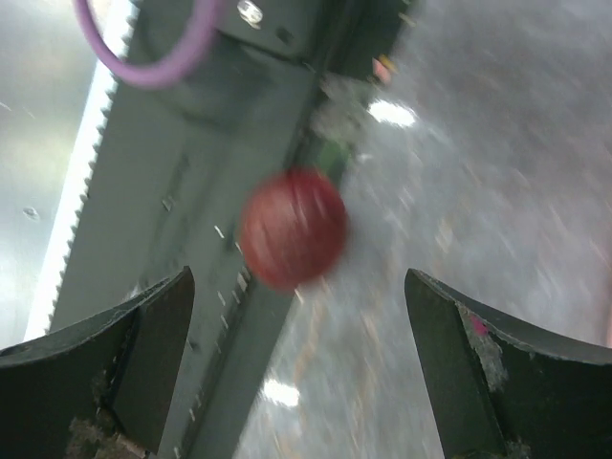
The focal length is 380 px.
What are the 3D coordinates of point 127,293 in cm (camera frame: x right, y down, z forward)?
(-11.4, 4.1, 24.0)

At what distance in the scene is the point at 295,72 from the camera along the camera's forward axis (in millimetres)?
211

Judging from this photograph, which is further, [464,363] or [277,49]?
[277,49]

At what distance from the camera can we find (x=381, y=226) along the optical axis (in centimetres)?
21.9

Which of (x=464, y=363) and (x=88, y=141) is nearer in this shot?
(x=464, y=363)

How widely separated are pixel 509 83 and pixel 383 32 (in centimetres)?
7.4

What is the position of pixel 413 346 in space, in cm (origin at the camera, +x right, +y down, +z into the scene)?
(6.6, 7.1, 22.6)

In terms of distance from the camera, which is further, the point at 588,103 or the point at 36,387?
the point at 588,103

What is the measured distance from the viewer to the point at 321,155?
0.226 metres

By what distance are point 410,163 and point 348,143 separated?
0.123ft

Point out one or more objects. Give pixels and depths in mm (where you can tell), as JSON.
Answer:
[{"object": "purple cable", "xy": [143, 75]}, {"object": "black rail", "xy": [172, 191], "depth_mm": 228}]

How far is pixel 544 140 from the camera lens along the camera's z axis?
0.660ft

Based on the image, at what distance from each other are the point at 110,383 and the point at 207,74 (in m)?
0.179

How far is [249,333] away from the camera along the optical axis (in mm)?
242

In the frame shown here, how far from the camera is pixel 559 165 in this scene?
0.663 feet

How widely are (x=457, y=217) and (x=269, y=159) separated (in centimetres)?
11.4

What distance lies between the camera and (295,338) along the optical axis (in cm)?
23.5

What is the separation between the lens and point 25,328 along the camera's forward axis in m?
0.255
